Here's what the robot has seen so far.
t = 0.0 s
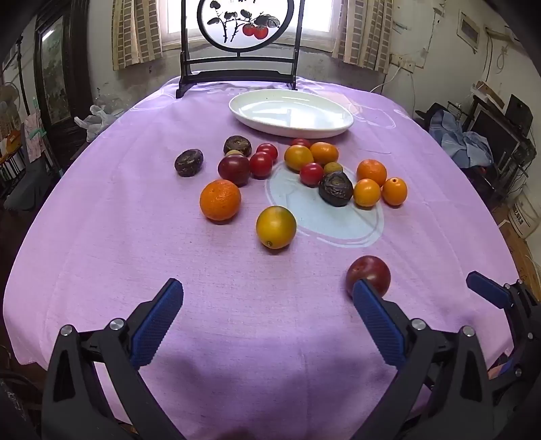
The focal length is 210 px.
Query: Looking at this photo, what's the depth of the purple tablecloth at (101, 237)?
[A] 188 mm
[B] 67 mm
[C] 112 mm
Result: [A] 188 mm
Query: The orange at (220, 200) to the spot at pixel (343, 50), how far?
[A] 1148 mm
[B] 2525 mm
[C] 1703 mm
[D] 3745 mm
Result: [A] 1148 mm
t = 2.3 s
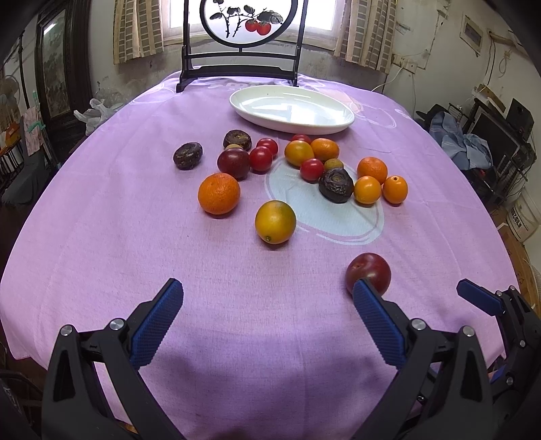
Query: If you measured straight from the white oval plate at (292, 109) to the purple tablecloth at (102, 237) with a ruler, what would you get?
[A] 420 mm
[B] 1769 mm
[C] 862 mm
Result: [A] 420 mm
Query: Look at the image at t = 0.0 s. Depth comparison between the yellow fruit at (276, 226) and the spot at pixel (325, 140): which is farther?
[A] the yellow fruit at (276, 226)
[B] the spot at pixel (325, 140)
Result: [B] the spot at pixel (325, 140)
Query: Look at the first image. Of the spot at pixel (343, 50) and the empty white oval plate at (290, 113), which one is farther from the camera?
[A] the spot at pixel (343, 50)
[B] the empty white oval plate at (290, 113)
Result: [A] the spot at pixel (343, 50)
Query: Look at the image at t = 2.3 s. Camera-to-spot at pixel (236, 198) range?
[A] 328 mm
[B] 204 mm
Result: [B] 204 mm
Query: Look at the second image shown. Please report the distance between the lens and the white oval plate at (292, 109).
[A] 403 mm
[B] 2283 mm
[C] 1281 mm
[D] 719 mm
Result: [A] 403 mm
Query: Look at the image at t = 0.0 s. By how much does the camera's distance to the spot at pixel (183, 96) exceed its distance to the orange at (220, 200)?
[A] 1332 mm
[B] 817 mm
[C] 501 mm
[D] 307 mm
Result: [D] 307 mm
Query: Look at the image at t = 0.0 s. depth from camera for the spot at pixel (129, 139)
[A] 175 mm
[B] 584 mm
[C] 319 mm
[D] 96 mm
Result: [C] 319 mm
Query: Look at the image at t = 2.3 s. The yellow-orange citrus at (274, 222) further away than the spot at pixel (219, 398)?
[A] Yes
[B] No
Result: [A] Yes
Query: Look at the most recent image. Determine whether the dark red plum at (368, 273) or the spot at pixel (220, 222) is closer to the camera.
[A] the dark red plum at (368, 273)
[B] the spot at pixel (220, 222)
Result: [A] the dark red plum at (368, 273)
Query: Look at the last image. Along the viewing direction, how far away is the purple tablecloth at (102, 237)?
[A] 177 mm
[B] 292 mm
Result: [A] 177 mm
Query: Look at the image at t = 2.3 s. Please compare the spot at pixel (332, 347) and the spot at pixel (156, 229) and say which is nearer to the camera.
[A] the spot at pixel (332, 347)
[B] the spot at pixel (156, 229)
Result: [A] the spot at pixel (332, 347)
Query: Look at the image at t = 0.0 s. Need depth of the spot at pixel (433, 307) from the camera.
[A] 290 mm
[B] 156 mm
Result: [B] 156 mm
